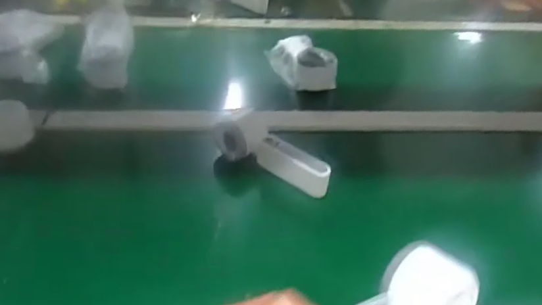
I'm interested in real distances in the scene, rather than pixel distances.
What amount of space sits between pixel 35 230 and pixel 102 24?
0.350 m

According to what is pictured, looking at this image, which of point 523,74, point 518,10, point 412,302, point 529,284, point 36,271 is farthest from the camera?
point 523,74

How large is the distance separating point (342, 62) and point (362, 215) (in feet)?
1.703

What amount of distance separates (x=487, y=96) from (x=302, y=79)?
0.989m

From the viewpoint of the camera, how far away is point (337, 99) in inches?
61.28

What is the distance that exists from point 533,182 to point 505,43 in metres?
0.478

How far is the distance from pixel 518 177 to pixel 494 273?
1.009 ft

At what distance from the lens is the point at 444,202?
4.758 feet

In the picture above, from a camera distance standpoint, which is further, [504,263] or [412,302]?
[504,263]

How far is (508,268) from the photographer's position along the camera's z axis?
4.417ft

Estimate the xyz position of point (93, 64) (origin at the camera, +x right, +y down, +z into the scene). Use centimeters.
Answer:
(-27.8, -13.7, 72.5)

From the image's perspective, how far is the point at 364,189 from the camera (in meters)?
1.563

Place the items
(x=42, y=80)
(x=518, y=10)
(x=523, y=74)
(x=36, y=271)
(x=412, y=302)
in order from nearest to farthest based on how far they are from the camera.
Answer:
(x=412, y=302)
(x=36, y=271)
(x=42, y=80)
(x=518, y=10)
(x=523, y=74)

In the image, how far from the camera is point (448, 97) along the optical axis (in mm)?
1586

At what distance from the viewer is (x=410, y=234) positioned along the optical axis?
1.510 metres

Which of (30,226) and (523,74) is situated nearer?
(30,226)

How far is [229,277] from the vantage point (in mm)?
1162

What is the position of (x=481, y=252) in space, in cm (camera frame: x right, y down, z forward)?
(63.9, 30.4, 140.6)

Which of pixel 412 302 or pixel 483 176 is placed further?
pixel 483 176

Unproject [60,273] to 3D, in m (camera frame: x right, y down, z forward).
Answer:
(-0.311, 0.178, 0.683)

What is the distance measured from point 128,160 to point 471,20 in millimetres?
933

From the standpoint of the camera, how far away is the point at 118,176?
1.079 metres

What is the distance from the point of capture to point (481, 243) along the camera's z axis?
141.0cm
